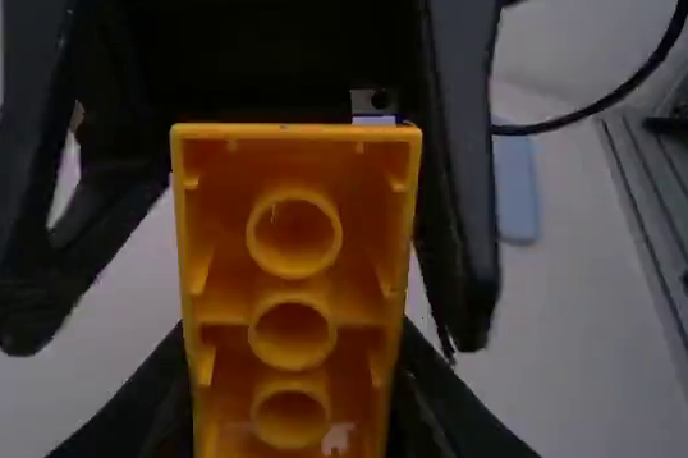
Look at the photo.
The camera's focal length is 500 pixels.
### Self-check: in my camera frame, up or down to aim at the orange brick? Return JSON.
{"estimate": "up"}

